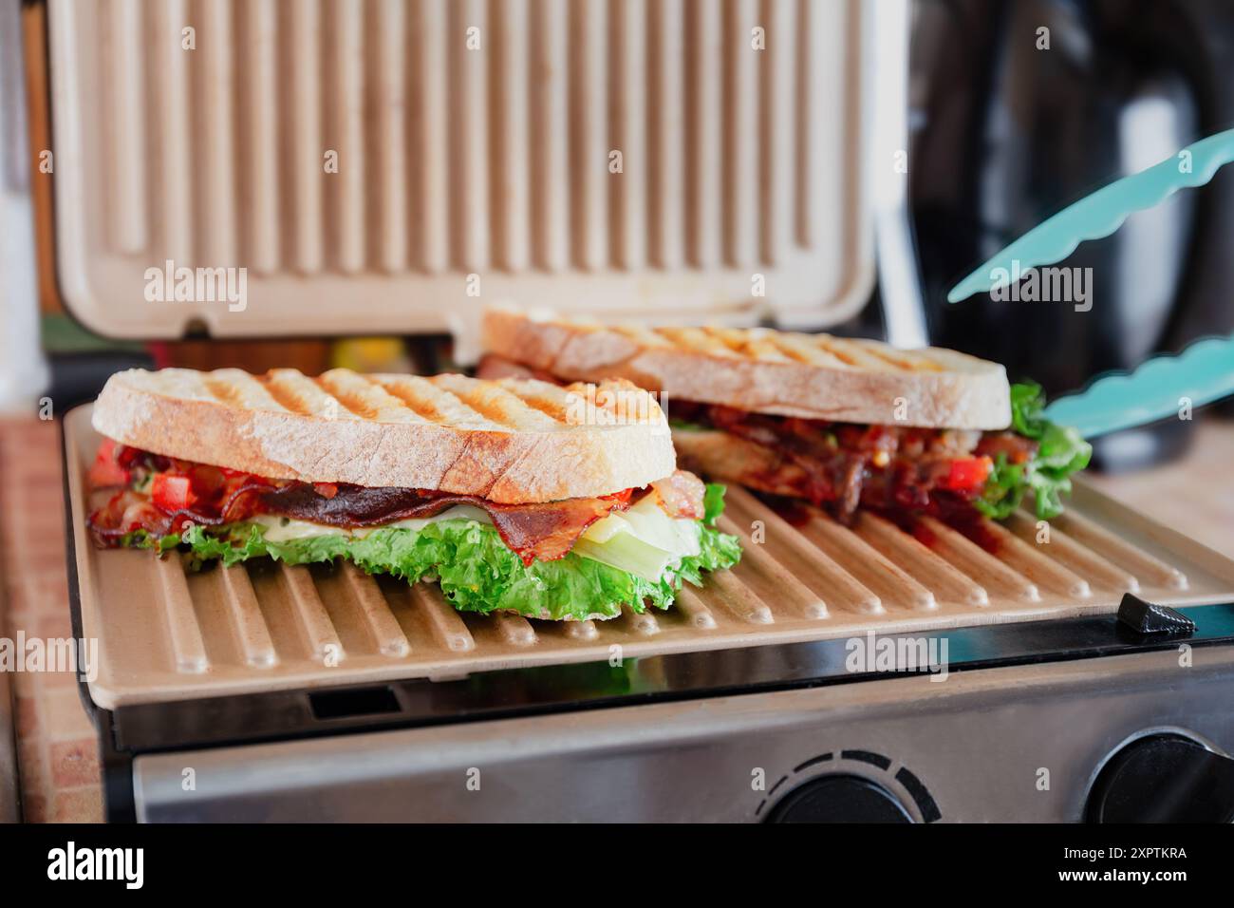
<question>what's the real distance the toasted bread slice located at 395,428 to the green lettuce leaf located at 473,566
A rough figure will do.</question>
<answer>0.04 metres</answer>
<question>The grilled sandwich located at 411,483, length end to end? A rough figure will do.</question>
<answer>0.17 metres</answer>
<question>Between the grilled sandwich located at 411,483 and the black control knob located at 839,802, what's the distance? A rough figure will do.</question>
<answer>0.14 metres</answer>
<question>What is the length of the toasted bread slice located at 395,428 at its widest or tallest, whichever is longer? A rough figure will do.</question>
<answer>0.16 metres</answer>
